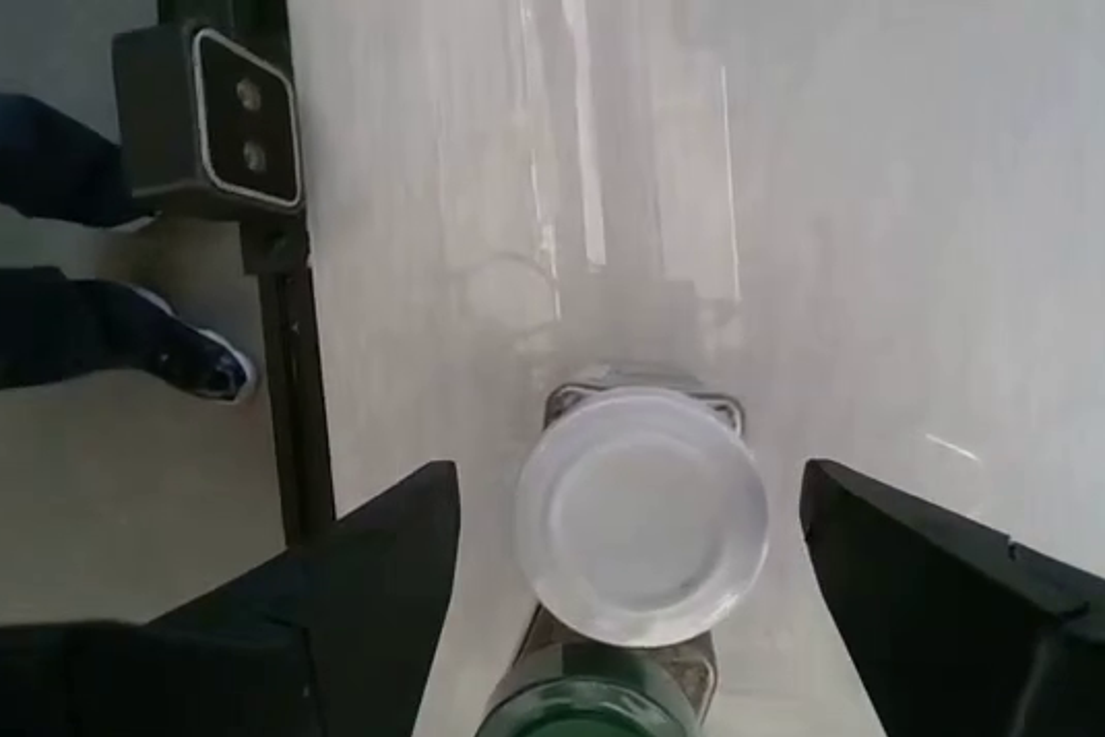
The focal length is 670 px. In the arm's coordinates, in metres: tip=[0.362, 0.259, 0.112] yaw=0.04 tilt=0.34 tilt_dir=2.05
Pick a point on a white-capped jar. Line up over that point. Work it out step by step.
White-capped jar: at (639, 513)
Where the gripper would land: (641, 474)
Offset right in the image ≈ 0.000 m
Offset up in the image ≈ -0.007 m
Image right, in the arm's axes = (cos(yaw), sin(yaw)) = (cos(0.04), sin(0.04)) = (0.999, 0.040)
Image up, in the arm's axes = (-sin(yaw), cos(yaw)) = (-0.040, 0.999)
Move = offset right × image right + offset up × image up = 0.000 × (0.999, 0.040) + (-0.007) × (-0.040, 0.999) = (0.000, -0.007) m
New position = tip + move = (0.362, 0.259) + (0.000, -0.007) = (0.362, 0.252) m
Length of the move = √(0.000² + (-0.007)²) = 0.007 m
Lined up already (within 0.02 m)? 0.007 < 0.02, so yes
